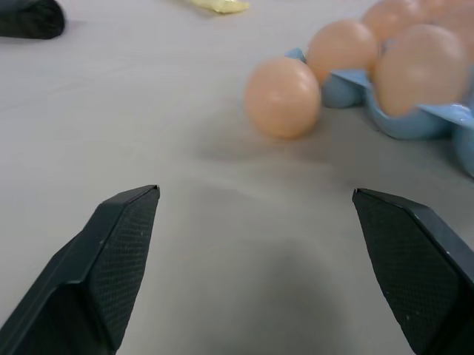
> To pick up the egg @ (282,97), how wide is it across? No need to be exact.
4cm.
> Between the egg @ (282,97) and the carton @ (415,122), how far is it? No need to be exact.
6cm.
